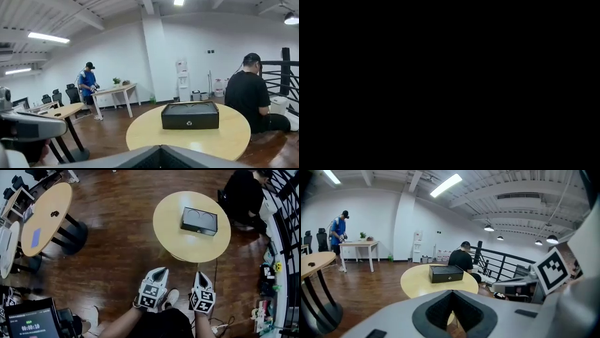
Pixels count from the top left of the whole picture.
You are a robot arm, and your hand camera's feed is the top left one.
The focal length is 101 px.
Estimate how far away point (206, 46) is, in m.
2.547
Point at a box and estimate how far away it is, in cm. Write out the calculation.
Position in the image: (190, 116)
Edge pixels: (161, 115), (218, 115)
Apparent size = 218 - 161 = 57 px
Actual size ≈ 23.0 cm
Distance = focal length · actual size / apparent size = 101 · 23.0 / 57 = 40.8 cm
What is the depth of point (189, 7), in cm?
227.5
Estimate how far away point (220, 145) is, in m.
0.284
